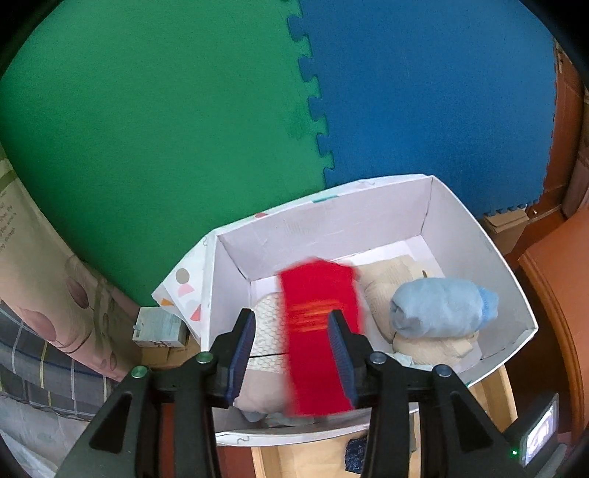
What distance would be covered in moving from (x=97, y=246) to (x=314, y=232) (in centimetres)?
54.4

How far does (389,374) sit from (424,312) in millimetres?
111

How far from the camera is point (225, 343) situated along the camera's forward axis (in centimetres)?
8.5

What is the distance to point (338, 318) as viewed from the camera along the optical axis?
4.07 inches

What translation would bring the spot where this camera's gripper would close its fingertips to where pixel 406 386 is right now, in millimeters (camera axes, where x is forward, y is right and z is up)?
(-74, 38, -8)

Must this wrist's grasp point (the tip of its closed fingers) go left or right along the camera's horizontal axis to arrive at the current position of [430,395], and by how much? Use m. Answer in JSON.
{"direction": "right", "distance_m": 0.049}

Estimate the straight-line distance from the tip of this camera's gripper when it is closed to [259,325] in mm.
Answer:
59

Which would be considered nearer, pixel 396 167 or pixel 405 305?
pixel 405 305

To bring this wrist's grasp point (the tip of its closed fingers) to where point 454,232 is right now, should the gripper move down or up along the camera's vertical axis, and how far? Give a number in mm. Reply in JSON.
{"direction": "up", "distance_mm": 61}

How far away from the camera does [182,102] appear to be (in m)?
0.28

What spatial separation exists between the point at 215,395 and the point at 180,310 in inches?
15.76

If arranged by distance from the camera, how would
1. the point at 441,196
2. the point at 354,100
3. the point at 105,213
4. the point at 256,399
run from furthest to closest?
the point at 105,213 > the point at 354,100 > the point at 441,196 > the point at 256,399

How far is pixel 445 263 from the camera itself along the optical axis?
263mm

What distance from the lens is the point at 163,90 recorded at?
251 mm

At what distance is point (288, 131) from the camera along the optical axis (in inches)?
13.83

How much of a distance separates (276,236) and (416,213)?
20.2 centimetres

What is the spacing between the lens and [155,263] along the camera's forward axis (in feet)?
1.65

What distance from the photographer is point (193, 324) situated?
0.40 m

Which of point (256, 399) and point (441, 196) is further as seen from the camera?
point (441, 196)

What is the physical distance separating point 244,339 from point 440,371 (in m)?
0.08

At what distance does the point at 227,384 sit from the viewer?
66 millimetres

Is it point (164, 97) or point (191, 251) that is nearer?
point (164, 97)

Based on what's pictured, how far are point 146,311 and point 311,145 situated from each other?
0.66 meters

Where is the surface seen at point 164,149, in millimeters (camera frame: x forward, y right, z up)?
(328, -225, 184)

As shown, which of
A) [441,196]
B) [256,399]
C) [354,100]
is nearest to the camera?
[256,399]

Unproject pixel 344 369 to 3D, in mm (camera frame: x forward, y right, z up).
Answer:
(79, 21, -46)

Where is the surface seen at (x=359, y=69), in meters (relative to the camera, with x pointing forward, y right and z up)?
(0.270, 0.113, 0.305)
